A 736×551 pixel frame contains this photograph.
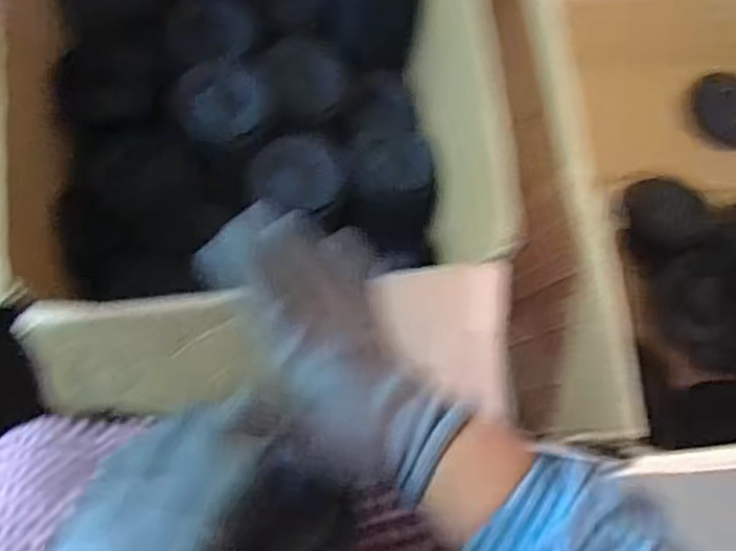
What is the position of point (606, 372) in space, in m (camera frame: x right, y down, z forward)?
(0.210, 0.085, 0.620)

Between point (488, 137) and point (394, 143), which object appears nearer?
point (488, 137)

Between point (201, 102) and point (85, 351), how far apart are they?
1.171 ft

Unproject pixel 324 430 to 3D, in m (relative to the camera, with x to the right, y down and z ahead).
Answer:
(-0.023, 0.076, 0.339)

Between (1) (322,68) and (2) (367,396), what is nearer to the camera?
(2) (367,396)

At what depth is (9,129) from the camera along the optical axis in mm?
602

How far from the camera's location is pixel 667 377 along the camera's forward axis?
981mm

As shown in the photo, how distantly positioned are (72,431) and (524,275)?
0.49 m

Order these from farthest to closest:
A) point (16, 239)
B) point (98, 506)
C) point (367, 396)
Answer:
point (16, 239) → point (367, 396) → point (98, 506)

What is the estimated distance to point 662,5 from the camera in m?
1.04

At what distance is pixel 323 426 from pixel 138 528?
9.8cm

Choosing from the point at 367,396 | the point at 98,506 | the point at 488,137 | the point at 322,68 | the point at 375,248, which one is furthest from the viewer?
the point at 322,68

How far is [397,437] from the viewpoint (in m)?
0.35

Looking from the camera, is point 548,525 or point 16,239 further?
point 16,239

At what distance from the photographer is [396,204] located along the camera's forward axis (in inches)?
31.98

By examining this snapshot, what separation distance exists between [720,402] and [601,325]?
433mm

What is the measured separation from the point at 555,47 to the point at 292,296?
18.96 inches

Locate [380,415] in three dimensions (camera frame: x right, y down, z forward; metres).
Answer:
(0.005, 0.071, 0.347)

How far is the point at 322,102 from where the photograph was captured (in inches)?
35.48

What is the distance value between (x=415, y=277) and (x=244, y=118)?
356mm

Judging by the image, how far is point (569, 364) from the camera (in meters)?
0.67

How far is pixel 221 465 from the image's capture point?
29.3cm

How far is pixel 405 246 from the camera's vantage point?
0.82m
